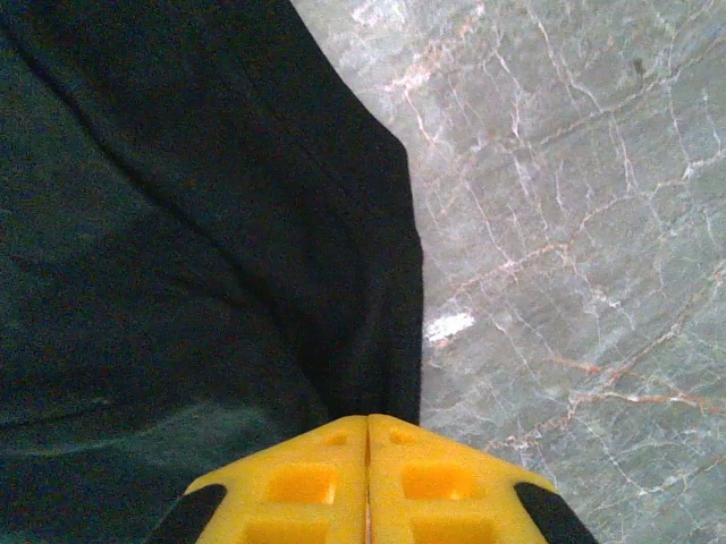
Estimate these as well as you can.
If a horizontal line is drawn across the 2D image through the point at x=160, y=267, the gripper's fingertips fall below it.
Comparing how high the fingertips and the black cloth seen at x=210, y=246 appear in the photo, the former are lower.
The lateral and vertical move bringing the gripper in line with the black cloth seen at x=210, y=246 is 47 mm left and 21 mm up.
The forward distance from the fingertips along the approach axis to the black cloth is 53 mm.
